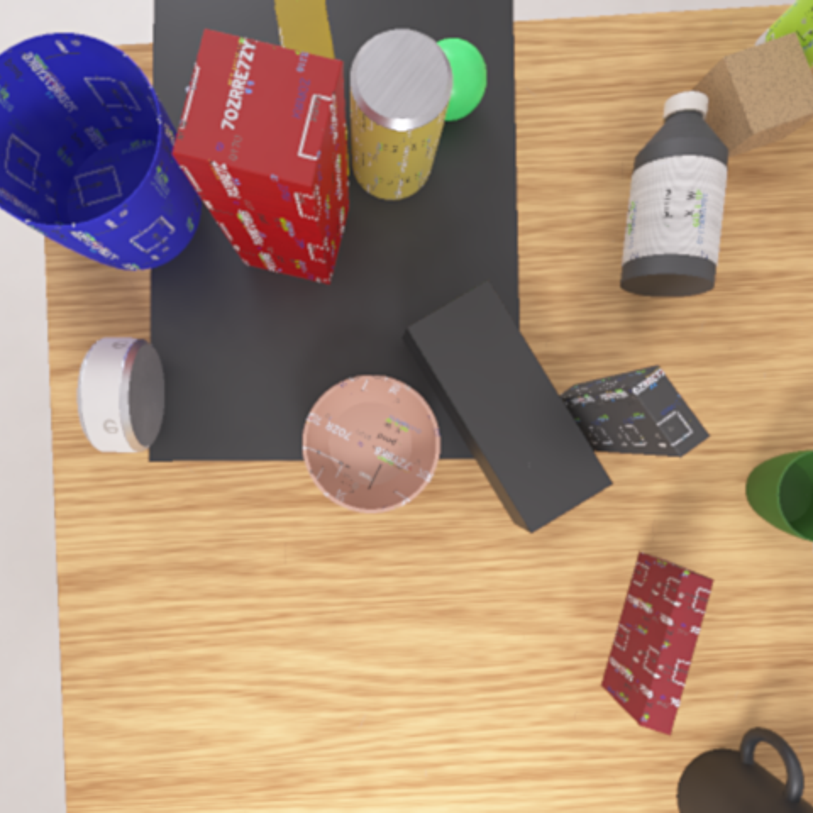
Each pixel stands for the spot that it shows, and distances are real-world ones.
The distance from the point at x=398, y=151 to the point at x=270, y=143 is 13.9 cm.
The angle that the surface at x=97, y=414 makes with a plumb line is 68 degrees.
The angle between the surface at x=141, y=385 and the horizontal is 90 degrees.
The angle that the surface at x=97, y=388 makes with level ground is 2 degrees.
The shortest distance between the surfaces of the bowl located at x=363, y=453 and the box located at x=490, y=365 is 1.5 cm.
